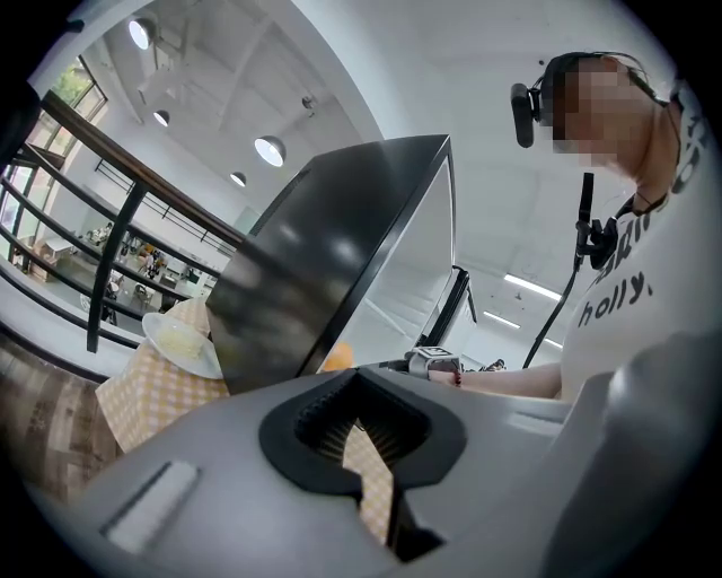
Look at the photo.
the depth at the surface at (392, 431) (inches)?
It's roughly 2.8 in from the lens.
Find the distance between the surface at (370, 161) and the camera. Use inches.
Looks like 8.9 in.
Where along the depth axis is the surface at (287, 409), counting from the camera (inches)?
The surface at (287, 409) sits about 2.3 in away.
The surface at (478, 225) is how far from the surface at (287, 409) (inches)?
They're about 150.4 in apart.
How much more distant than the surface at (468, 156) is the surface at (478, 225) (inches)?
Just about 37.4 in.
